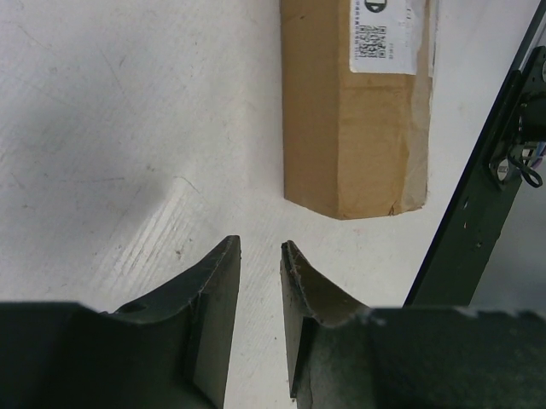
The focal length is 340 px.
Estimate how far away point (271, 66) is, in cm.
23.2
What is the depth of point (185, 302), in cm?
7.8
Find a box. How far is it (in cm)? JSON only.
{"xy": [355, 125], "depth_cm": 18.4}
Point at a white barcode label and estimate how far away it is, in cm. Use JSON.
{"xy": [386, 36], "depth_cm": 17.6}
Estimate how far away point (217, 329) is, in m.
0.093
